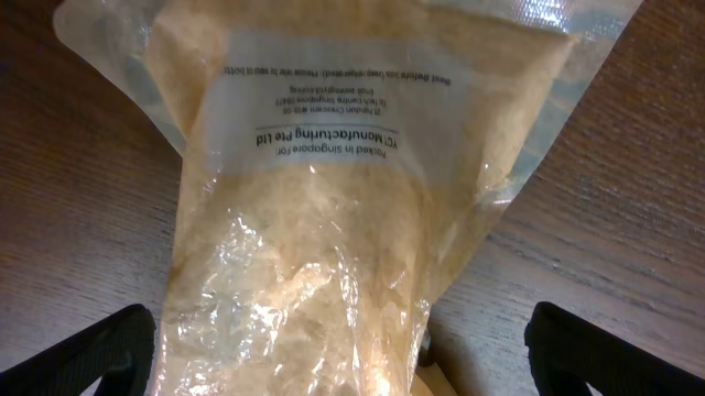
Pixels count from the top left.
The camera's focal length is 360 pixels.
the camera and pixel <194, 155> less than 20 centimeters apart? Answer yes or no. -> Yes
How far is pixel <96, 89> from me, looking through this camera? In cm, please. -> Around 11.1 centimeters
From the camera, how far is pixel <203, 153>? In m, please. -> Around 0.090 meters
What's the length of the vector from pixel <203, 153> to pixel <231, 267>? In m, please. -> Around 0.030 meters
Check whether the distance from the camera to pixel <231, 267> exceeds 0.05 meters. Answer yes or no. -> Yes
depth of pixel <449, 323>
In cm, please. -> Around 13.7 centimeters
